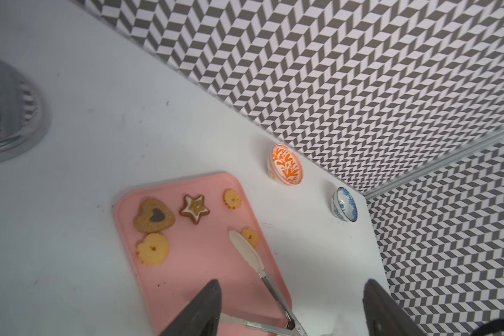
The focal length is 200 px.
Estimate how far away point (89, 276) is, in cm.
24.7
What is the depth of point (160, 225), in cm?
31.7
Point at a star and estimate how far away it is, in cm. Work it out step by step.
Location: (195, 208)
Edges: (184, 199), (207, 215)
Size in pixels = sqrt((207 - 184)**2 + (215 - 199)**2) = 28 px
Physical size ~ 4.9 cm
Depth = focal length * physical size / size in pixels = 200 * 4.9 / 28 = 35.0 cm
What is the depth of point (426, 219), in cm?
78.5
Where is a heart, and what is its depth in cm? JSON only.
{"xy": [154, 220], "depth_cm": 31.3}
